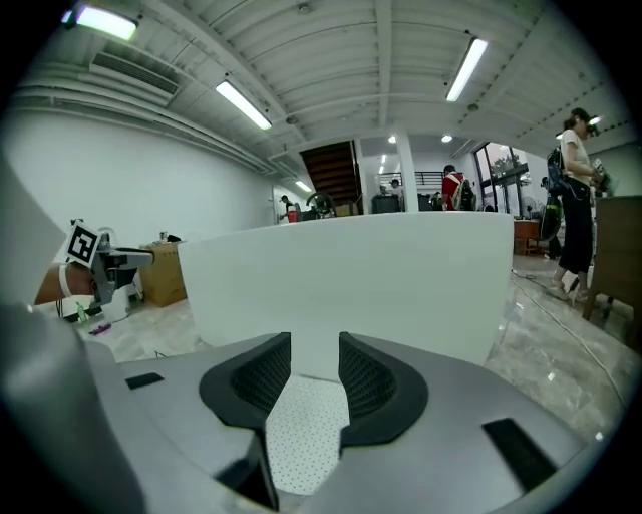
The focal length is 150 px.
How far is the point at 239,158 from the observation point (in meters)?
2.844

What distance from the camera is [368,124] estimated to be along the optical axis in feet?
8.240

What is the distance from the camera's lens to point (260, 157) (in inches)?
128.72

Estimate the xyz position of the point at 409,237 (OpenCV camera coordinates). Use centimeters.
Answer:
(22.5, -5.3, 33.9)

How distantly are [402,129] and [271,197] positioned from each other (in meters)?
3.864

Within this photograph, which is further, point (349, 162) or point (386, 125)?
point (349, 162)

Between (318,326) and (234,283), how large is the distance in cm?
34.9

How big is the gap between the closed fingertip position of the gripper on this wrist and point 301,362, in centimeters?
52.6

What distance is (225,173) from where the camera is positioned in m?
2.751

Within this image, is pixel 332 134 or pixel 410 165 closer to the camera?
pixel 410 165

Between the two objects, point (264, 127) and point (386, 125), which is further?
point (386, 125)

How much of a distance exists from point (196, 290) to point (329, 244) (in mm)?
715

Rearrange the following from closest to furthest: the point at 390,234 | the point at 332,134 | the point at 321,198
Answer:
the point at 390,234
the point at 332,134
the point at 321,198

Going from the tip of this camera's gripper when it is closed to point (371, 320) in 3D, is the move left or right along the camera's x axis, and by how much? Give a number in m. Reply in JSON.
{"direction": "right", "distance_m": 0.158}

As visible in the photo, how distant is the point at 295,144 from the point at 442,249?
4.067m

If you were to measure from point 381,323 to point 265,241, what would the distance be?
1.386ft

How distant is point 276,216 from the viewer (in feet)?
15.215

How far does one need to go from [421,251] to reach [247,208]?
3.902m

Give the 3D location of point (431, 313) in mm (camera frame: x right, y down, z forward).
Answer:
(313, 151, 349)

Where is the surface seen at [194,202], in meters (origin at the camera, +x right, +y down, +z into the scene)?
(-2.204, -1.008, 2.167)

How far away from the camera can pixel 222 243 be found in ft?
1.686

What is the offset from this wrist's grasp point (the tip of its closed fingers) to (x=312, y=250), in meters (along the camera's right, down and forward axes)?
(-0.009, -0.076, 0.309)

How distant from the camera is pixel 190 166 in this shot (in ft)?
6.495

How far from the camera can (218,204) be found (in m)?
2.666

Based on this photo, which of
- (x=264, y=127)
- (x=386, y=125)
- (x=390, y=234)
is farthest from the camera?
(x=386, y=125)

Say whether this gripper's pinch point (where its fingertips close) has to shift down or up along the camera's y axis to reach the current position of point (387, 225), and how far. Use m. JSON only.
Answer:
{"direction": "up", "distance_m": 0.136}

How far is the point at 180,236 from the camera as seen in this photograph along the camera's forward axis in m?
1.957
